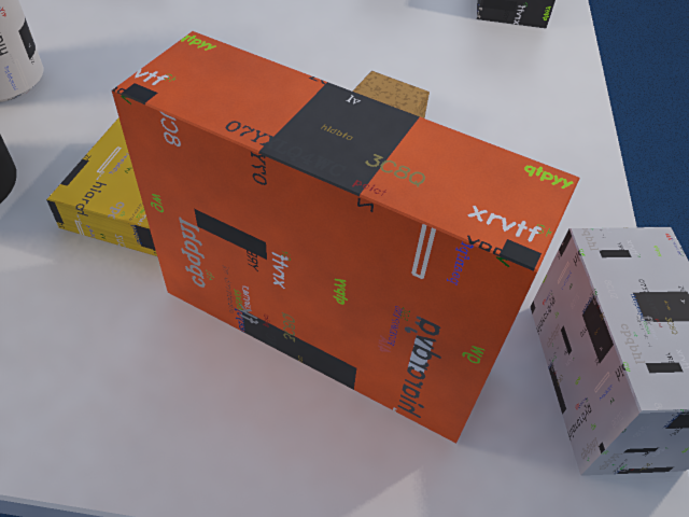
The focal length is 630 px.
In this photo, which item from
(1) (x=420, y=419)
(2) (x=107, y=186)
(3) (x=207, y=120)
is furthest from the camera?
(2) (x=107, y=186)

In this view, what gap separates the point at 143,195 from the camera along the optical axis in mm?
334

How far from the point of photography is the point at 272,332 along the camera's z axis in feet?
1.208

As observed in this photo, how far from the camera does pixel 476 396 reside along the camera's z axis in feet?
1.008

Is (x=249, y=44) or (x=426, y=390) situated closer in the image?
(x=426, y=390)

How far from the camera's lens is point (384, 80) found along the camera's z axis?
1.693ft

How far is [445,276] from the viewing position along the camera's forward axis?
0.257 meters

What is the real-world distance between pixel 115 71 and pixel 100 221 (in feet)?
0.660

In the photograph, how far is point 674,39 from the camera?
7.760ft

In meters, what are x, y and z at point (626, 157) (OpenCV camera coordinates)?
(0.859, -0.307, 1.916)

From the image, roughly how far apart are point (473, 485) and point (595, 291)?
0.121 meters

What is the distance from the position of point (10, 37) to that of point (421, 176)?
1.283ft

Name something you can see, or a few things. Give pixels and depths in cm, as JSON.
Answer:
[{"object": "box", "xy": [619, 347], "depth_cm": 30.3}]

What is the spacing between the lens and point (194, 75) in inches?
11.53

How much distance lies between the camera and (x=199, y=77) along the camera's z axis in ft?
0.960

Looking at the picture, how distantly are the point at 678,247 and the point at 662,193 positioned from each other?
5.455 feet

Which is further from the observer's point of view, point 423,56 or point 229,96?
point 423,56

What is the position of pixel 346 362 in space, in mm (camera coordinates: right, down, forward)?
(1, 58, 349)
